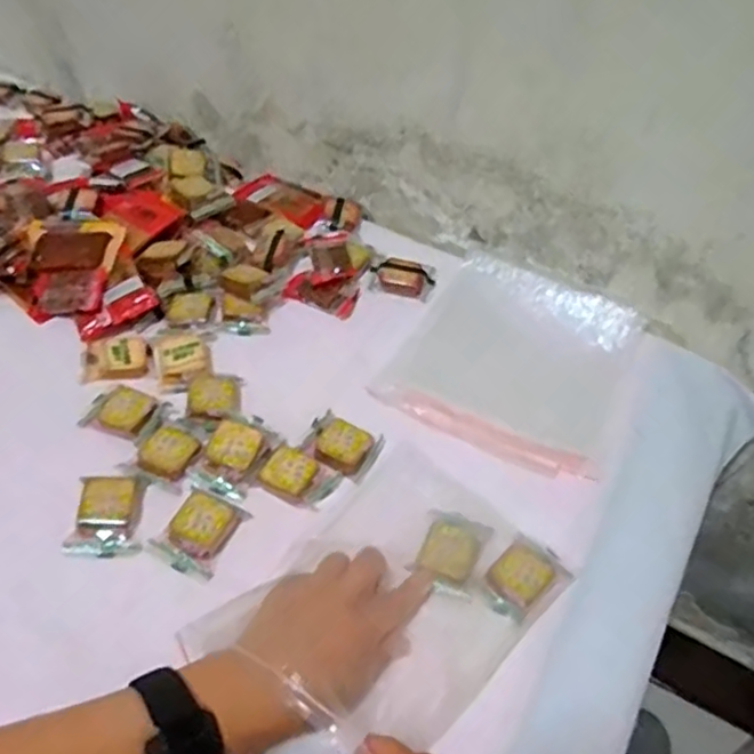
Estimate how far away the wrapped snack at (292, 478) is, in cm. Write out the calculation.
Opposite edges: (268, 455), (328, 496)
True size ≈ 5.6 cm
Size in pixels = √((328 − 268)² + (496 − 455)²) = 73 px
Focal length ≈ 730 px
Depth = focal length × true size / size in pixels = 730 × 5.6 / 73 = 56.0 cm
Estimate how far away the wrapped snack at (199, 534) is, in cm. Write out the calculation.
Opposite edges: (219, 496), (173, 569)
True size ≈ 6.1 cm
Size in pixels = √((219 − 173)² + (569 − 496)²) = 86 px
Depth = focal length × true size / size in pixels = 730 × 6.1 / 86 = 51.8 cm
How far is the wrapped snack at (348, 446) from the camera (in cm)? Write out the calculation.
Opposite edges: (312, 425), (378, 456)
True size ≈ 5.8 cm
Size in pixels = √((378 − 312)² + (456 − 425)²) = 73 px
Depth = focal length × true size / size in pixels = 730 × 5.8 / 73 = 58.0 cm
